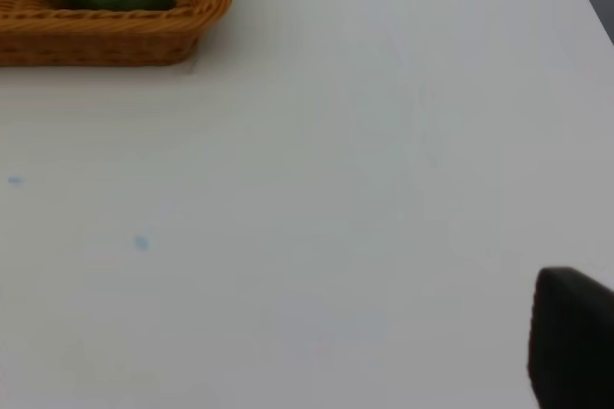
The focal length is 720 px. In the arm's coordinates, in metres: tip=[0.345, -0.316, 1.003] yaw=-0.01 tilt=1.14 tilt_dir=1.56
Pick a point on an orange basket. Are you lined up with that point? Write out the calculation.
Orange basket: pixel (36, 38)
Where the gripper would land, going straight down: below the image
Offset right in the image ≈ -0.130 m
Offset up in the image ≈ 0.339 m
Image right, in the arm's axes = (cos(yaw), sin(yaw)) = (cos(-0.01), sin(-0.01)) = (1.000, -0.010)
Image up, in the arm's axes = (-sin(yaw), cos(yaw)) = (0.010, 1.000)
Move = offset right × image right + offset up × image up = -0.130 × (1.000, -0.010) + 0.339 × (0.010, 1.000) = (-0.127, 0.340) m
New position = tip + move = (0.345, -0.316) + (-0.127, 0.340) = (0.218, 0.024) m
Length of the move = √((-0.127)² + 0.340²) = 0.363 m
Lined up (within 0.02 m)? 0.363 ≥ 0.02, so no
